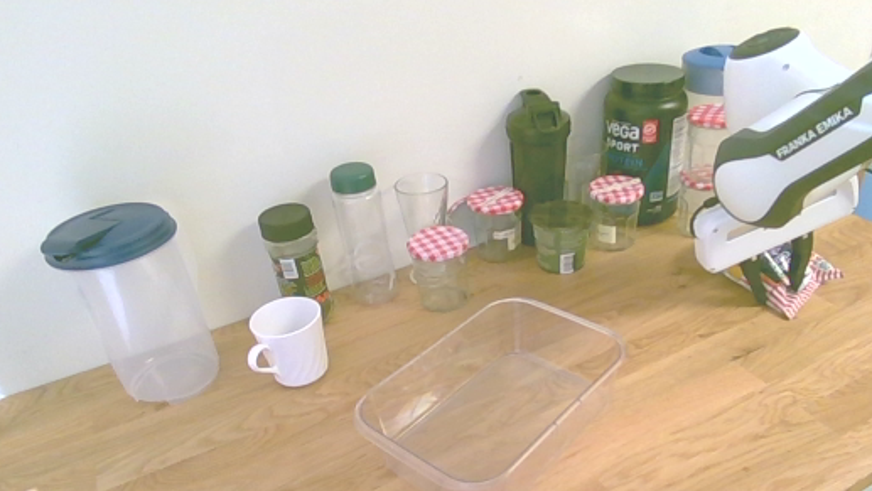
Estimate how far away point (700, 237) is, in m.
0.786
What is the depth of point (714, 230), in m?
0.771
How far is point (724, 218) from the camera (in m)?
0.765
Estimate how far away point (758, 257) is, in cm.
82.0
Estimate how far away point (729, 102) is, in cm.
69.0
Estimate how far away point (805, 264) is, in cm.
84.4
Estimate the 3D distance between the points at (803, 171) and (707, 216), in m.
0.223
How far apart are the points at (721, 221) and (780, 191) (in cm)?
18.5
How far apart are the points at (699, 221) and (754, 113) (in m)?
0.139
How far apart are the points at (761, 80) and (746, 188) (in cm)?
12.8
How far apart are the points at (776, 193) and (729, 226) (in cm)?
18.9
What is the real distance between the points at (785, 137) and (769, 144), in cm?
1.8
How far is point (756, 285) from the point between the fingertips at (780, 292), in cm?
5.6
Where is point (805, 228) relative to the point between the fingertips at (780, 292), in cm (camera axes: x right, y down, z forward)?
-0.6, -7.1, -8.3
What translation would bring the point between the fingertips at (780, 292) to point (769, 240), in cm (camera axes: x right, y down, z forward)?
-4.9, -5.7, -8.4
